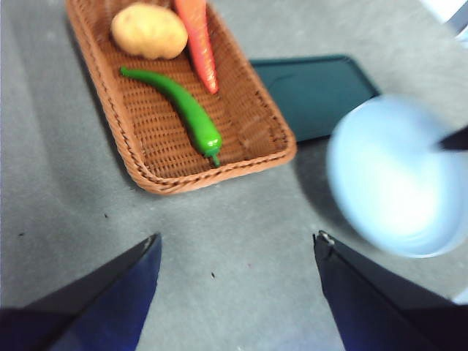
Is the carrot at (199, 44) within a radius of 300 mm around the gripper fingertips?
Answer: no
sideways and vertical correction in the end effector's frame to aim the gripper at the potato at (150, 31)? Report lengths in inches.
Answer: left by 4.2 in, up by 3.7 in
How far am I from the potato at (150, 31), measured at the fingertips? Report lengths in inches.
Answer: about 14.2 in
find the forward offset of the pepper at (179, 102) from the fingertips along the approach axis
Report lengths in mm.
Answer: about 294 mm
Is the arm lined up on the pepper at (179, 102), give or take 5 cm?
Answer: no
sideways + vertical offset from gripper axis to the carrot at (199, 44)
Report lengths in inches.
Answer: left by 2.1 in, up by 3.2 in
